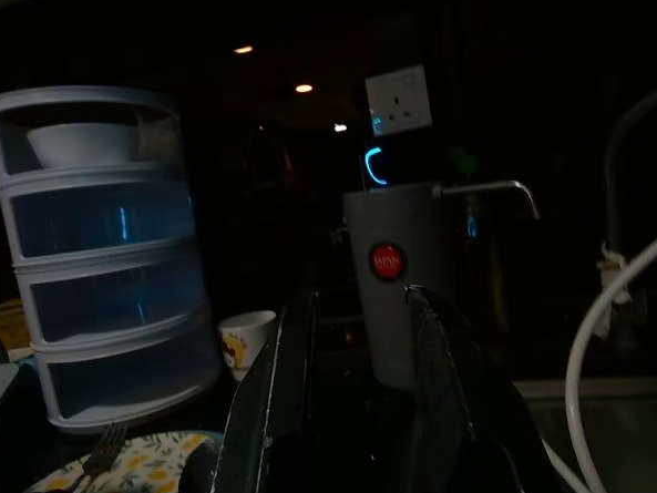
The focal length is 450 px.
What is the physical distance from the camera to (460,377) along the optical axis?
2.91 inches

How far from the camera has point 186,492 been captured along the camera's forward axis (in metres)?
0.357

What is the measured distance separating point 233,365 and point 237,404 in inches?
22.03

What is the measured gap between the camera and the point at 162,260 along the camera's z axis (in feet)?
1.847

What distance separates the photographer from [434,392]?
81 millimetres

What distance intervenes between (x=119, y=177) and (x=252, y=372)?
514 mm

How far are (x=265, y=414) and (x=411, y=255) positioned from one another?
1.443 ft

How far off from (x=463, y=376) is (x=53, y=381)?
59.4cm

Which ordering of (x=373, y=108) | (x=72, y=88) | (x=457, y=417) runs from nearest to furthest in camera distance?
(x=457, y=417)
(x=72, y=88)
(x=373, y=108)

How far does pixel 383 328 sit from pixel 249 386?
46.5 cm

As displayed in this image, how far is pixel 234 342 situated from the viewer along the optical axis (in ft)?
1.970

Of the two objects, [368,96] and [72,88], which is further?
[368,96]

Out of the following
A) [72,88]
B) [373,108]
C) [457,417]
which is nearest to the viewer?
[457,417]

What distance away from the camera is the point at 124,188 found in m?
0.546

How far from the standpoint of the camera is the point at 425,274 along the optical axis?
1.642 feet

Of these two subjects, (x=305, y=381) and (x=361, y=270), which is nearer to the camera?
(x=305, y=381)

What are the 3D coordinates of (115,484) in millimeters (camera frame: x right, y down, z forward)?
(-185, 208, 392)

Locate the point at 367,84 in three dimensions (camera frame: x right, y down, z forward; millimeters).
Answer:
(57, -235, 634)

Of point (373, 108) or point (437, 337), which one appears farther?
point (373, 108)

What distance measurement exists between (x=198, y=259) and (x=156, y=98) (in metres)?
0.222

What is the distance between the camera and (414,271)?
0.499 m

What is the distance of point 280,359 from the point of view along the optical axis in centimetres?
7.8

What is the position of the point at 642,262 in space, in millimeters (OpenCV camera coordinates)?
(294, 15, 414)
